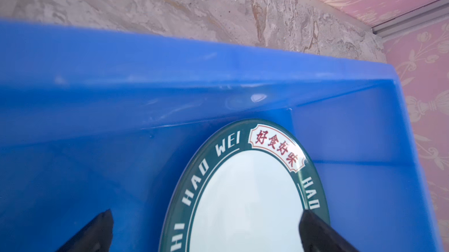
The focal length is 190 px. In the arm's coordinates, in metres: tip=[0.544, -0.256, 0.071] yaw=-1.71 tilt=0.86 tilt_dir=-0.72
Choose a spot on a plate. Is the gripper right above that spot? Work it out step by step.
Plate: pixel (249, 184)
Going straight down, the gripper lands at: (179, 209)
Error right in the image ≈ 0.068 m
Error up in the image ≈ 0.007 m
Image right, in the arm's axes = (cos(yaw), sin(yaw)) = (cos(-1.71), sin(-1.71)) = (-0.139, -0.990)
Image up, in the arm's axes = (-sin(yaw), cos(yaw)) = (0.990, -0.139)
Move = error right × image right + error up × image up = 0.068 × (-0.139, -0.990) + 0.007 × (0.990, -0.139) = (-0.003, -0.068) m
New position = tip + move = (0.544, -0.256) + (-0.003, -0.068) = (0.541, -0.324) m
Distance to move = √((-0.003)² + (-0.068)²) = 0.068 m
Lined up (within 0.02 m)? 0.068 ≥ 0.02, so no
